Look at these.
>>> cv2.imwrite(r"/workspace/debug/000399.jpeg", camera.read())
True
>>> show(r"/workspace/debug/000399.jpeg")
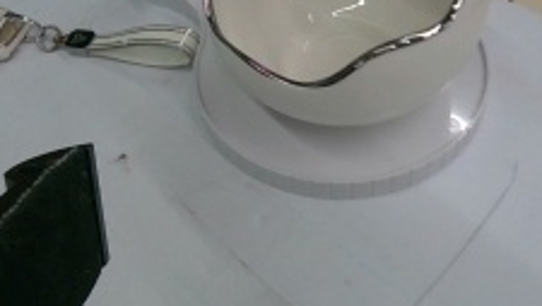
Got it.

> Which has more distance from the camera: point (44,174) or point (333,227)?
point (333,227)
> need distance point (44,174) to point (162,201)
about 19.7 centimetres
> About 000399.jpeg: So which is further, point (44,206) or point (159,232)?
point (159,232)
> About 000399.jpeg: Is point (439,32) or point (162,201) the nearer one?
point (439,32)
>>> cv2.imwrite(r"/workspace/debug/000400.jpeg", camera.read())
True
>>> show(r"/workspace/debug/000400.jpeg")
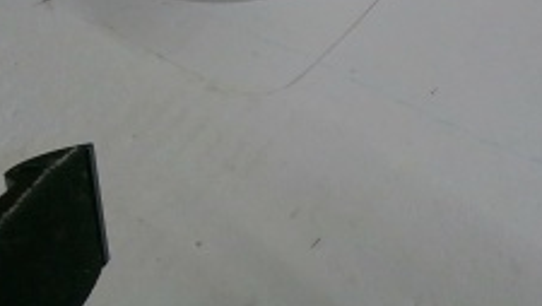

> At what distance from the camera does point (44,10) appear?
about 30.1 centimetres
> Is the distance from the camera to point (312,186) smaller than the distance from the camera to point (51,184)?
nope
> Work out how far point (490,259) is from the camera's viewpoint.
about 18.1 centimetres
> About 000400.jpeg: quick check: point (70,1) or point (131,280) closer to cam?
point (131,280)
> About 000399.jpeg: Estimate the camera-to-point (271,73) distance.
about 22.0 centimetres
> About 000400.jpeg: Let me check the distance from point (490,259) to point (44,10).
about 26.5 centimetres
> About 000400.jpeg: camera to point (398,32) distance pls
about 25.3 centimetres
